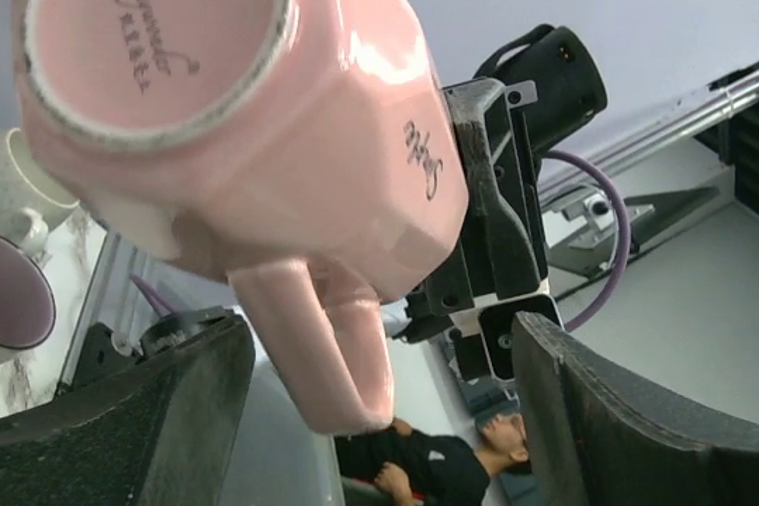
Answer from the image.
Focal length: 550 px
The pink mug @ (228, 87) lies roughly 8.3 cm from the fingertips.
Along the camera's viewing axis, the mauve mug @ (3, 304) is 39.1 cm out.
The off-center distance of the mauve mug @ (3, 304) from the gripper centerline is 28.1 cm left.
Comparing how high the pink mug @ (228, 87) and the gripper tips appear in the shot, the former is higher.
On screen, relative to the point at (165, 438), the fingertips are higher.
